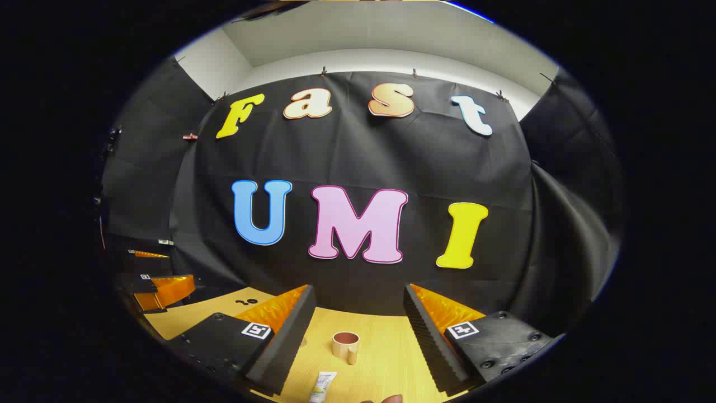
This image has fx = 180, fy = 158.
Question: What's the z-distance of the spot at (301, 169) from the camera?
a. 69.0 cm
b. 47.1 cm
Answer: a

Question: How far is the spot at (323, 126) from me, looking through this camera?
a. 40.2 cm
b. 23.3 cm
c. 69.4 cm
Answer: c

Question: Distance of the spot at (362, 157) from the lens?
a. 67.1 cm
b. 99.9 cm
Answer: a

Question: I'd like the distance from the camera to the spot at (375, 170).
a. 124.3 cm
b. 66.5 cm
Answer: b

Question: Give the depth of the spot at (462, 292) relative to the camera.
a. 59.5 cm
b. 84.4 cm
Answer: a

Question: Say the depth of the spot at (278, 149).
a. 151.5 cm
b. 70.6 cm
c. 15.4 cm
d. 32.9 cm
Answer: b

